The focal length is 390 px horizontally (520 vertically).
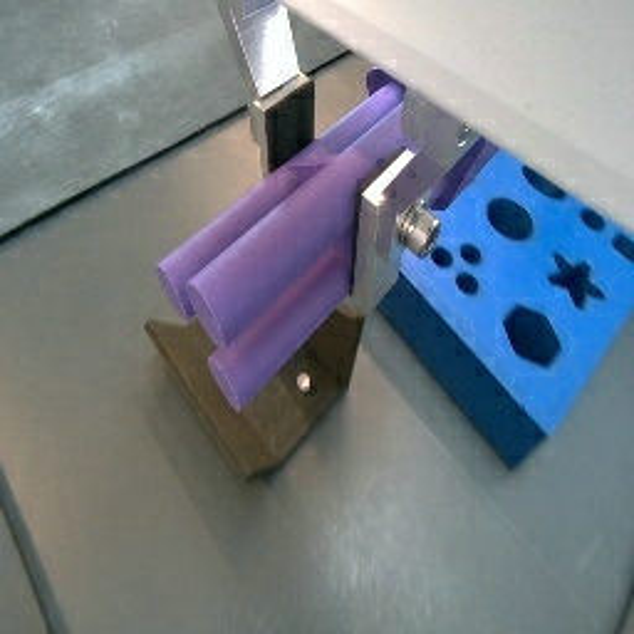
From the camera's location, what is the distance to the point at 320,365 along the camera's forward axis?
0.312 meters

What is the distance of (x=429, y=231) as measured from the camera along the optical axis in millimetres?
109

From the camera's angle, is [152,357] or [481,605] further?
[152,357]

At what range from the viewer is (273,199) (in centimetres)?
12.2

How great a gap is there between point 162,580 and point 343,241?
0.213 meters

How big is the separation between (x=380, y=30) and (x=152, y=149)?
1.296 ft

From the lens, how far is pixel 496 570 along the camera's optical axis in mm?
260

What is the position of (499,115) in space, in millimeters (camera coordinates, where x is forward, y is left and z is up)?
(67, -33, 27)

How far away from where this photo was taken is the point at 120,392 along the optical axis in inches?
11.71

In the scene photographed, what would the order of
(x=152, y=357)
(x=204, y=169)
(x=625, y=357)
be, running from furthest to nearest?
1. (x=204, y=169)
2. (x=625, y=357)
3. (x=152, y=357)

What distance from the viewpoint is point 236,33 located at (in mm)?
121

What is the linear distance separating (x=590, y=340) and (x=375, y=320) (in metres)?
0.165

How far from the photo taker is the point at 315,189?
0.110m

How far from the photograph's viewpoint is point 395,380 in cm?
32.1

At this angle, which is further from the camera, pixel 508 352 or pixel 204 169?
pixel 204 169

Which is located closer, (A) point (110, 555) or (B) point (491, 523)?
(A) point (110, 555)

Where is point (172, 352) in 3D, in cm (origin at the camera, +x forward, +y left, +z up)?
(27.7, 9.9, -1.9)

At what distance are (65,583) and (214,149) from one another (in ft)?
1.105

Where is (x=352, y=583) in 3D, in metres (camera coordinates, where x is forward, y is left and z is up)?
(0.250, -0.028, -0.130)

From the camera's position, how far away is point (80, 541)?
9.80 inches

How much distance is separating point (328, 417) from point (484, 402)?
11.7 cm

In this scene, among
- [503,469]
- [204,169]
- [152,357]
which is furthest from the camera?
[204,169]

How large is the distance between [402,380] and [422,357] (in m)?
0.023
